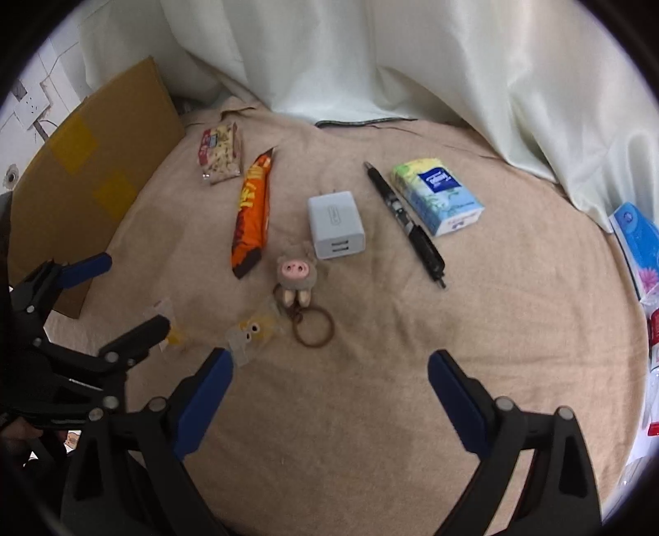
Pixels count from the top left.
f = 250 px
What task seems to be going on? A gripper seems to be about to pick up or sort small items on a cloth-covered surface.
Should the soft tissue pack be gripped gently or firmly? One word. Gently
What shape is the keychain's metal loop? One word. Round
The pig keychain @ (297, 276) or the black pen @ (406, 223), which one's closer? That would be the pig keychain.
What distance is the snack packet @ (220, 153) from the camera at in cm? 21.9 cm or so.
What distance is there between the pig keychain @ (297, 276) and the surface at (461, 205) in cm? It's about 13.3 cm.
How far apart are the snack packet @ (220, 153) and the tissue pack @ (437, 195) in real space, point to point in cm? Approximately 20.9 cm.
